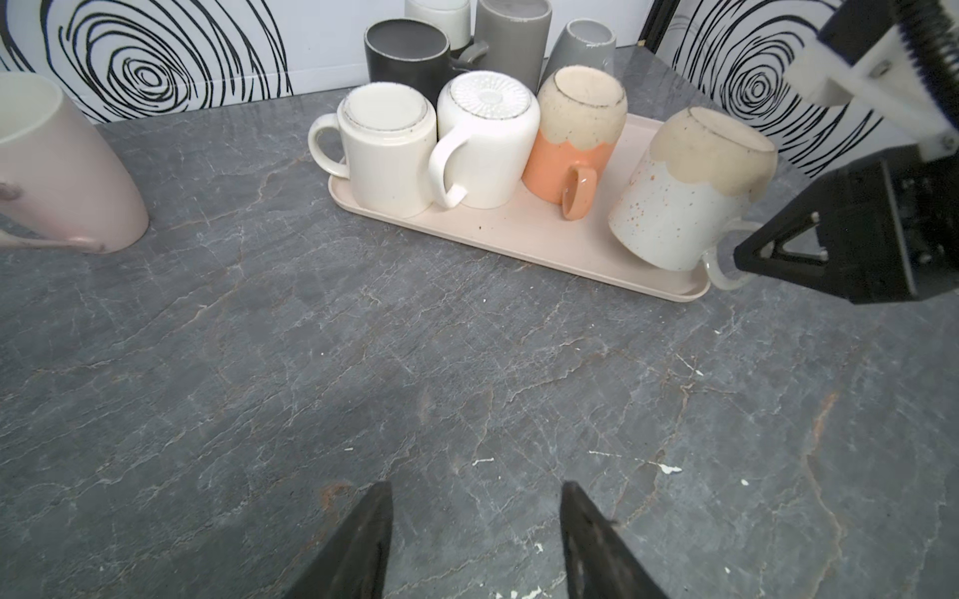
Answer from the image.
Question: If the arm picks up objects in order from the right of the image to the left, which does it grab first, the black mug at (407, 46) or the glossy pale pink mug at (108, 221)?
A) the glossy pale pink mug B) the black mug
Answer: B

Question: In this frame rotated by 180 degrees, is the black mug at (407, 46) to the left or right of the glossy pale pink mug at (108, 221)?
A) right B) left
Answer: B

